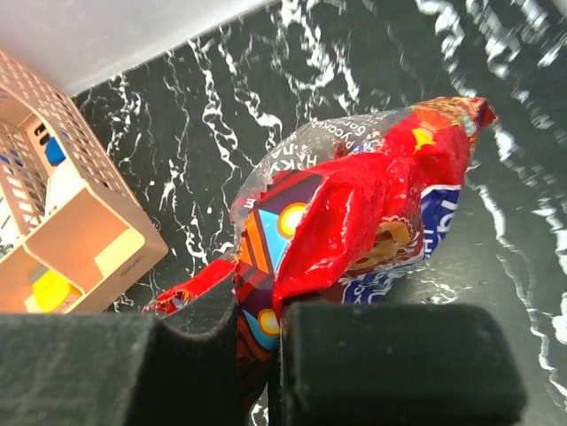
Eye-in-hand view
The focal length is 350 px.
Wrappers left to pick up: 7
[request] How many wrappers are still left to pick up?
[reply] 7 wrappers
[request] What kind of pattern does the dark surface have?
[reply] White marble-like veins
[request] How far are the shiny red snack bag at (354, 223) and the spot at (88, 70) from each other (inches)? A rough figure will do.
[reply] about 22 inches
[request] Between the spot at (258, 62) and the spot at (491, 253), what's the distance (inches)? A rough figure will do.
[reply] about 13 inches
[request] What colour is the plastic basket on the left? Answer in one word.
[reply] Peach
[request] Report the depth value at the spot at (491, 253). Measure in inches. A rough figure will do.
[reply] about 12 inches
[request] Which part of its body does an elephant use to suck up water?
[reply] Its trunk
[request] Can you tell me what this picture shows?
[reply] A dark gripper holds a crumpled, colourful plastic wrapper above a black marbled surface, with a plastic basket of items off to the left.
